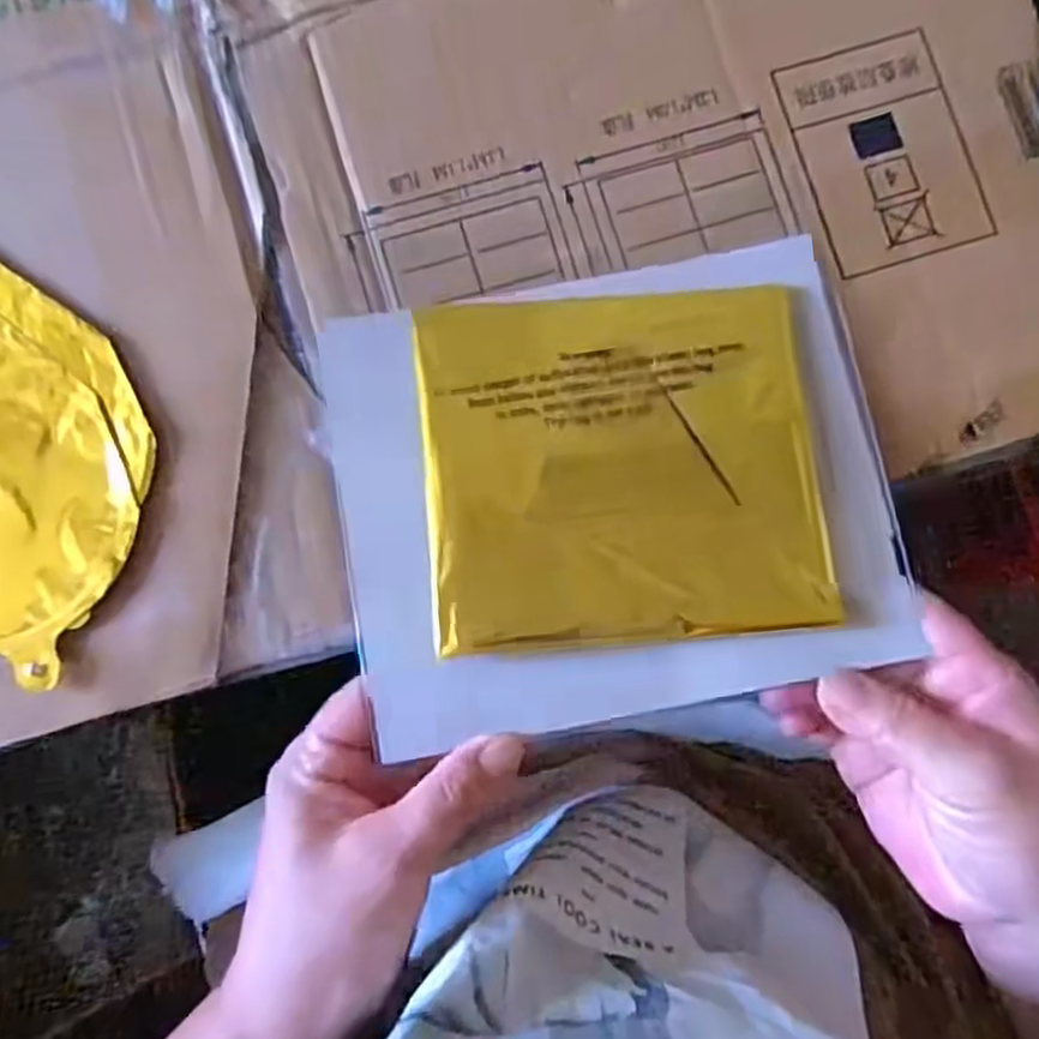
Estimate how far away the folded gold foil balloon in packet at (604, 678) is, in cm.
29.5
